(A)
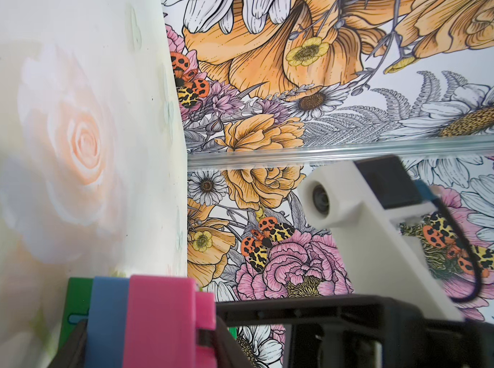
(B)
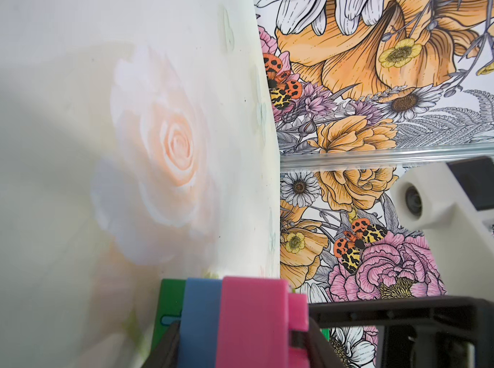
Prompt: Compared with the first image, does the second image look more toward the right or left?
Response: left

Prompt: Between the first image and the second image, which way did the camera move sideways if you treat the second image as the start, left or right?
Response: right

